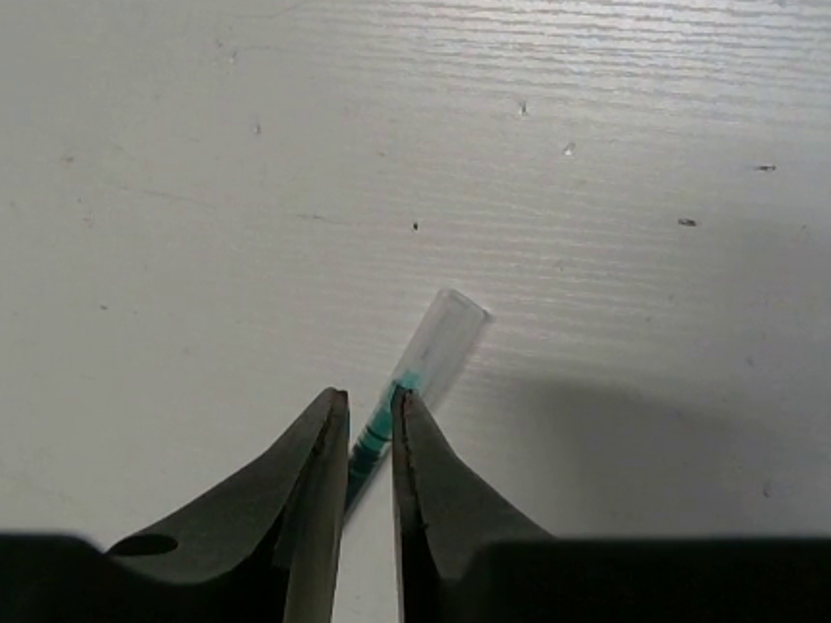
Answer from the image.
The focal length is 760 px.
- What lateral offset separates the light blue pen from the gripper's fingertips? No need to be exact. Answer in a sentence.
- The arm's lateral step to align the jaws with the light blue pen is 2 cm to the right.
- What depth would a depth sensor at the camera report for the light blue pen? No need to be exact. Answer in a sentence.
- Measured from the camera, the light blue pen is 22 cm away.
